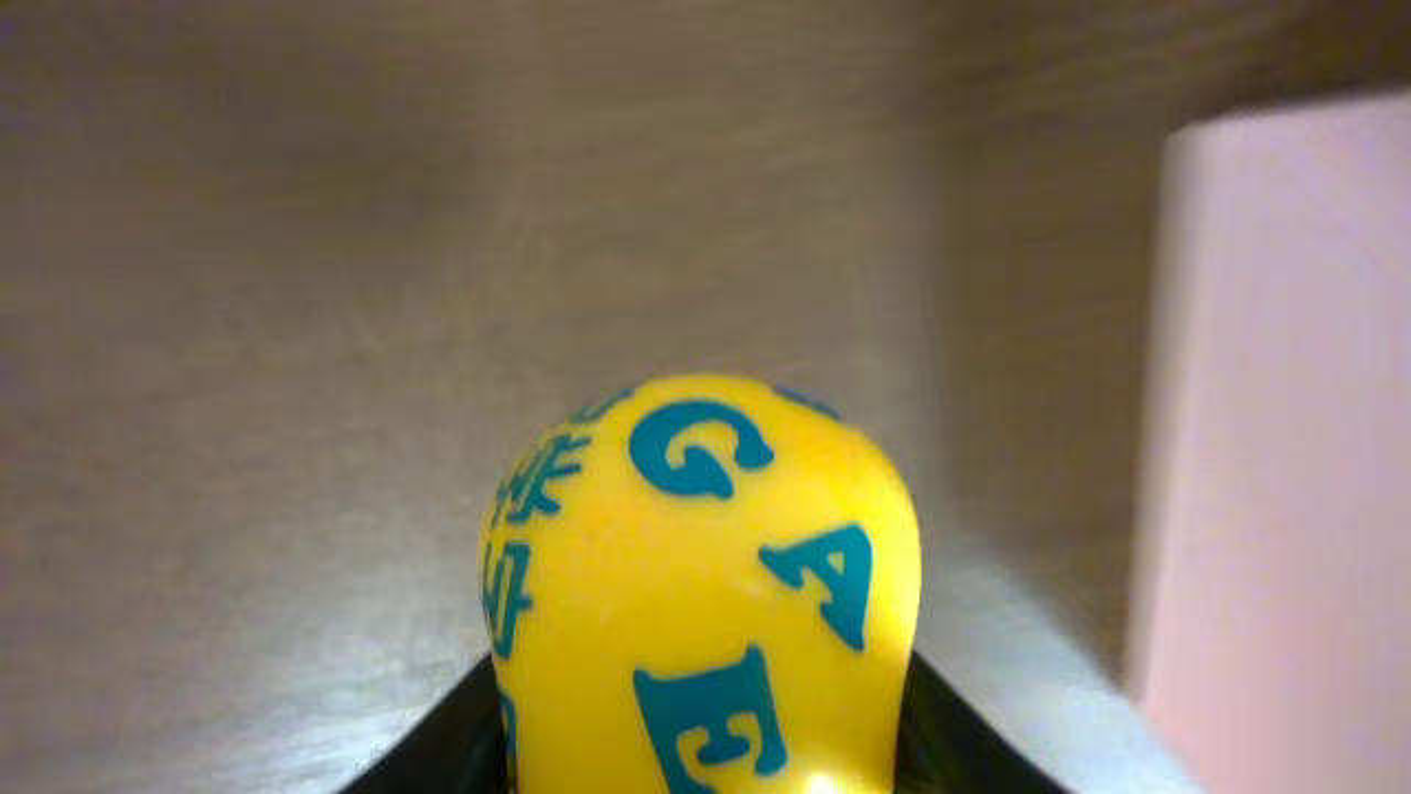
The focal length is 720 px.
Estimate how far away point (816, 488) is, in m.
0.07
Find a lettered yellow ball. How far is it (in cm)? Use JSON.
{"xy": [702, 539], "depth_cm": 6.6}
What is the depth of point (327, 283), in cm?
19.1
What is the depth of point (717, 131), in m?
0.18
